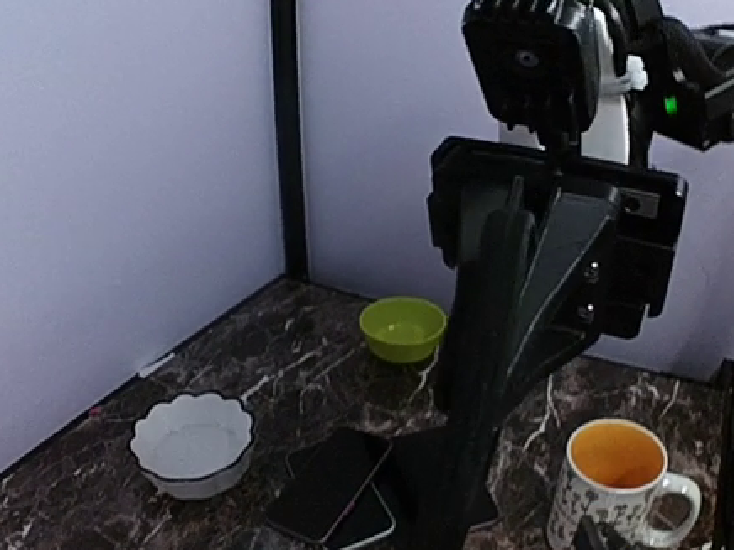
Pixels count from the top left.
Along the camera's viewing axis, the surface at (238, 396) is 70.3 centimeters out.
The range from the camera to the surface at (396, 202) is 90.2 centimeters.
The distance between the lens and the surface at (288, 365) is 75.8 centimeters.
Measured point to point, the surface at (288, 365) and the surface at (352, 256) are 28.8 centimeters apart.
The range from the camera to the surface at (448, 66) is 76.0 centimeters.
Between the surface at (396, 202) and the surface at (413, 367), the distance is 28.1 centimeters.
